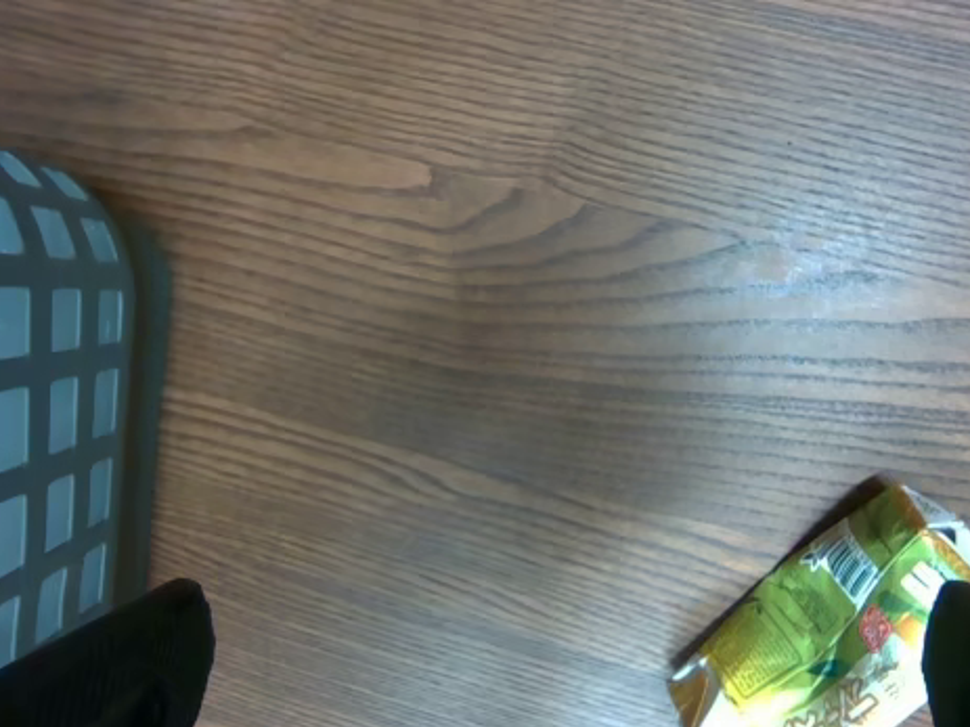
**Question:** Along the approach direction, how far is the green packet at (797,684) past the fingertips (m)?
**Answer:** The green packet at (797,684): 0.109 meters.

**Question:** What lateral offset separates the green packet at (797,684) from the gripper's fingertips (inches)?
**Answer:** Roughly 3.6 inches to the right.

